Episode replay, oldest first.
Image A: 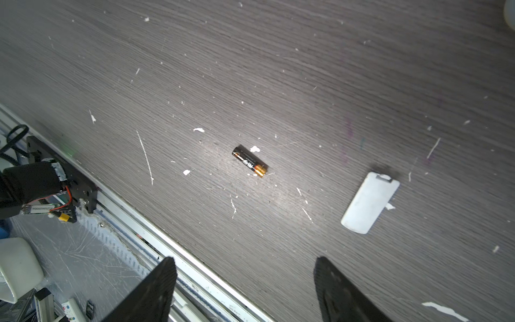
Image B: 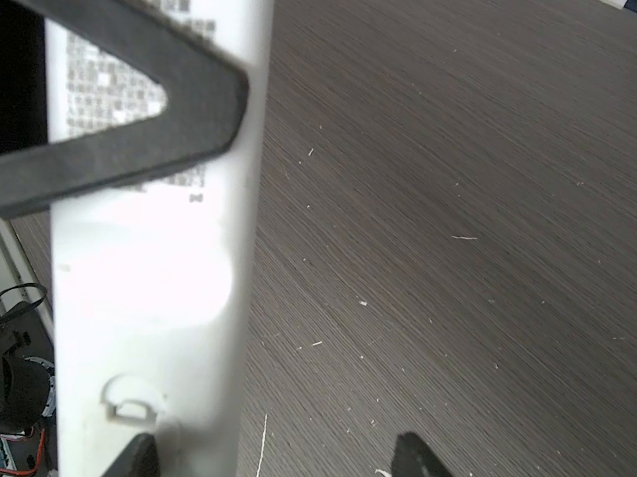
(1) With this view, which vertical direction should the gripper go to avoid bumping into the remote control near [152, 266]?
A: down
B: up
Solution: A: down
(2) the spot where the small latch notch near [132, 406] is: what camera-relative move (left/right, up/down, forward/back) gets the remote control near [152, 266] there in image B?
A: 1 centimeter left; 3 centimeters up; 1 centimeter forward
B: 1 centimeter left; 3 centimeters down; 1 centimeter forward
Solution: B: 1 centimeter left; 3 centimeters down; 1 centimeter forward
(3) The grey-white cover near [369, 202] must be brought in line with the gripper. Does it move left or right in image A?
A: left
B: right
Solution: A: left
